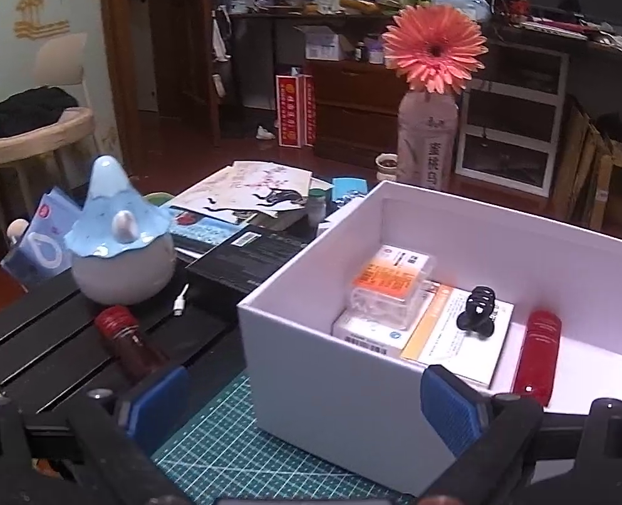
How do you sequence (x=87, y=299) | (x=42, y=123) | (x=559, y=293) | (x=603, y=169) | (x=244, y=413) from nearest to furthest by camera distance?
(x=244, y=413)
(x=559, y=293)
(x=87, y=299)
(x=42, y=123)
(x=603, y=169)

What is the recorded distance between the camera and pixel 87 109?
1.27 m

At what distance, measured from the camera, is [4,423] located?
0.07m

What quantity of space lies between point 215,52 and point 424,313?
6.844 ft

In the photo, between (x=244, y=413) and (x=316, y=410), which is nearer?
(x=316, y=410)

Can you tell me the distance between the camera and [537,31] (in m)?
1.31

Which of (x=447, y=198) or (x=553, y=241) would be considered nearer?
(x=553, y=241)

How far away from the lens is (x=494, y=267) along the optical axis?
1.268ft

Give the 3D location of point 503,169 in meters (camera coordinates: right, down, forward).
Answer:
(0.852, -0.371, 1.918)

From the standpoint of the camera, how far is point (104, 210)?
0.39 metres

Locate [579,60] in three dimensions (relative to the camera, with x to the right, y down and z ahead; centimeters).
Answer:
(112.1, -80.9, 159.6)

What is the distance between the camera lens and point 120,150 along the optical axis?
1972 mm

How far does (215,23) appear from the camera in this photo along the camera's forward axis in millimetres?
2047

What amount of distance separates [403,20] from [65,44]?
55.12 inches

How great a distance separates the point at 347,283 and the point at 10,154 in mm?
1103

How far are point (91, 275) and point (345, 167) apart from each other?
1763 mm

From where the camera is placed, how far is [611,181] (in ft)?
4.88

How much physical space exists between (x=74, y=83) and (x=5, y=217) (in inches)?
21.70

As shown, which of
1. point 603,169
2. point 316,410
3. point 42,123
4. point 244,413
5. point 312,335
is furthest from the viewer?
point 603,169

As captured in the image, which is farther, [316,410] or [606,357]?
[606,357]

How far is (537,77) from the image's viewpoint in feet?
5.44

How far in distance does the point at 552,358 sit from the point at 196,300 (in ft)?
1.04

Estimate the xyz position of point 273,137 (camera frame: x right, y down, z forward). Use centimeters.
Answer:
(-20.0, -61.8, 244.6)
